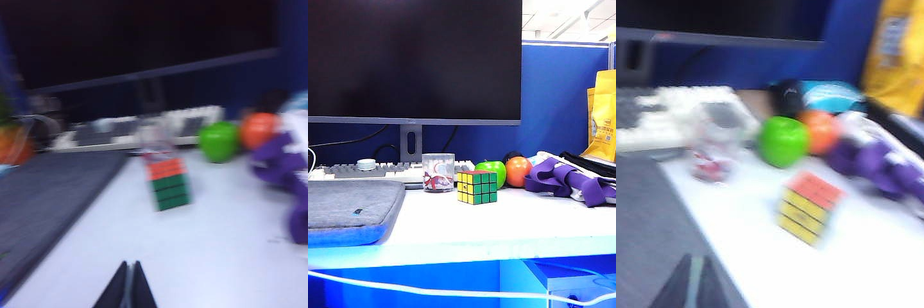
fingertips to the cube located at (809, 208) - 16.9in.
